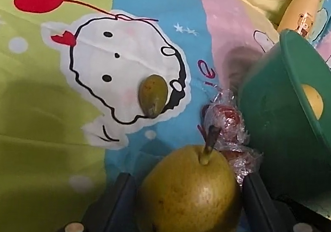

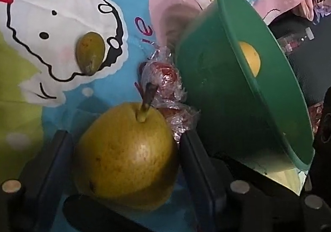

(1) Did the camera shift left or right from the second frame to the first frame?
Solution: left
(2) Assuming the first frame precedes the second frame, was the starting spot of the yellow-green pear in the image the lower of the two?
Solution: yes
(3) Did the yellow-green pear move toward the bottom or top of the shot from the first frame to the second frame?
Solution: top
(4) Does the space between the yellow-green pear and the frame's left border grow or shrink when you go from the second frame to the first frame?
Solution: grow
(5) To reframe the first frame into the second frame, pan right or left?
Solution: right
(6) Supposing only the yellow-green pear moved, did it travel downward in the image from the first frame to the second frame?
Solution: no
